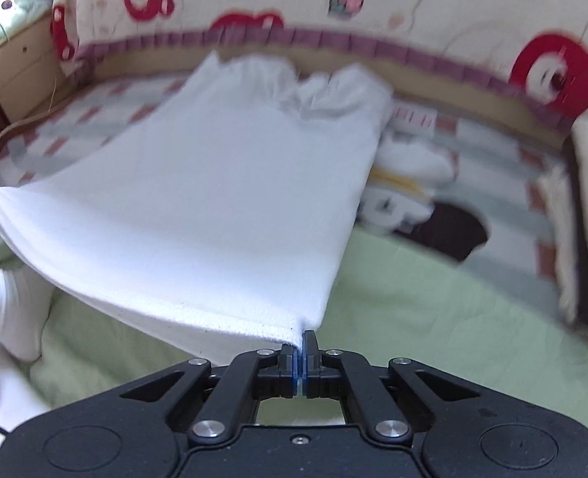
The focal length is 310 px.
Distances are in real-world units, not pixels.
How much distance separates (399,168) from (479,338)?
0.839 ft

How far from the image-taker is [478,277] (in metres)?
0.277

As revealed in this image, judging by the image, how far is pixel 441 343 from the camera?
0.241m

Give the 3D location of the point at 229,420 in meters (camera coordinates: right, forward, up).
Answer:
(-0.014, 0.057, -0.038)

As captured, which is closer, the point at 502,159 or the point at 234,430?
the point at 234,430

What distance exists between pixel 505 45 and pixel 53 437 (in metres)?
0.669

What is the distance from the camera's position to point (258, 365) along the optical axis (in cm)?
9.0

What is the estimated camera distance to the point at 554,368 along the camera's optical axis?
0.676 ft

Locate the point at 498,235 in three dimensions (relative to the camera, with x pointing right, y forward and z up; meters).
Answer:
(0.256, 0.332, 0.011)

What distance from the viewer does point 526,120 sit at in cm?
45.6

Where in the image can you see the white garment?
(205, 197)

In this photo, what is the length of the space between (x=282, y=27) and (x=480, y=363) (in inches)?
26.34

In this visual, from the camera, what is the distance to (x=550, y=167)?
1.383 ft

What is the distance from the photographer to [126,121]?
58.8cm

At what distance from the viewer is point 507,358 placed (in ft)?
0.725

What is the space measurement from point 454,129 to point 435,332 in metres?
0.396

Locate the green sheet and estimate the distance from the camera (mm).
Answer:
[429, 313], 259 mm

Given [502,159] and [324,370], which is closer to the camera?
[324,370]

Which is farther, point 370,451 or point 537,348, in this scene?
point 537,348
